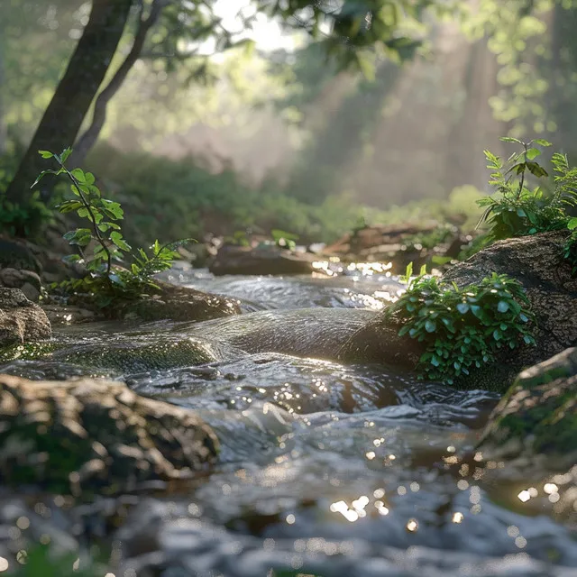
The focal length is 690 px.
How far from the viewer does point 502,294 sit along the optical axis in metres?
5.32

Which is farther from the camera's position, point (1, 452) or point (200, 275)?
point (200, 275)

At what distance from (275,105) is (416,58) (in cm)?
1335

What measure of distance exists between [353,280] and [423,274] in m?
4.72

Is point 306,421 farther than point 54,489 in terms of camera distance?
Yes

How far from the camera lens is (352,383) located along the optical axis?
4902mm

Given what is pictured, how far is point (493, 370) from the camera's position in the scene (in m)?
5.35

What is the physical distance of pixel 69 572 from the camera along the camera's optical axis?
1799 mm

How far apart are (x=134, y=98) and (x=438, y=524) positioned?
4019 cm

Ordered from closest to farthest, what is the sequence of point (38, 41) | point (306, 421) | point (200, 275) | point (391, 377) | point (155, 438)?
point (155, 438) → point (306, 421) → point (391, 377) → point (200, 275) → point (38, 41)

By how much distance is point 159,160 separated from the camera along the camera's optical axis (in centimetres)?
2312

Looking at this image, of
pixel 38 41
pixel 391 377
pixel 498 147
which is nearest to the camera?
pixel 391 377

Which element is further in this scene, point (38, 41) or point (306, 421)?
point (38, 41)

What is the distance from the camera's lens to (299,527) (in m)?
2.83

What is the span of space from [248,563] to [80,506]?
76cm

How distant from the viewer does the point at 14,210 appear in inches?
407

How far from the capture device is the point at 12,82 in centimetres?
3161

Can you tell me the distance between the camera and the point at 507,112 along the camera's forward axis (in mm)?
34094

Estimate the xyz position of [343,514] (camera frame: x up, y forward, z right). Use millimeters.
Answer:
(-969, 2945, 238)

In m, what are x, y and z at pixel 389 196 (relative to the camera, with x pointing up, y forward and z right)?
(6.22, 46.19, 6.82)

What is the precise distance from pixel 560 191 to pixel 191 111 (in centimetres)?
3547

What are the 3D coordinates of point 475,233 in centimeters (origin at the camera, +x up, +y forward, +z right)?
(102, 1262, 344)

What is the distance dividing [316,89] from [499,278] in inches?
1410
